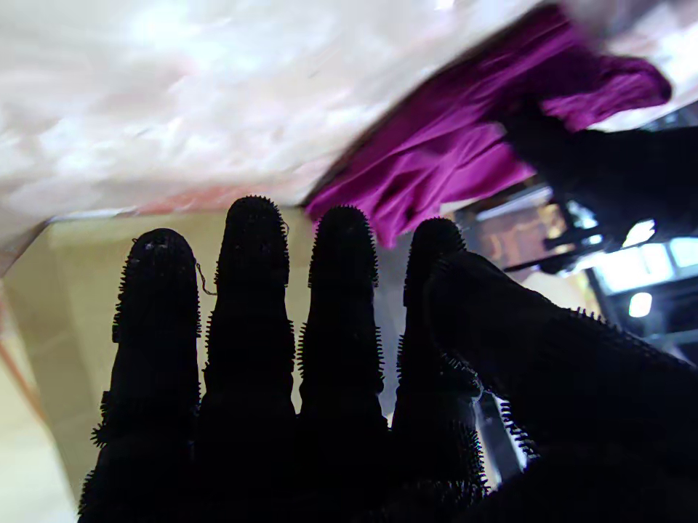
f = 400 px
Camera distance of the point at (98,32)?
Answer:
about 10.8 cm
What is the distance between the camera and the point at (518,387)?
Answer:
about 6.2 cm
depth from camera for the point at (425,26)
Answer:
about 16.7 cm
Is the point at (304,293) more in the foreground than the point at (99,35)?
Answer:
no
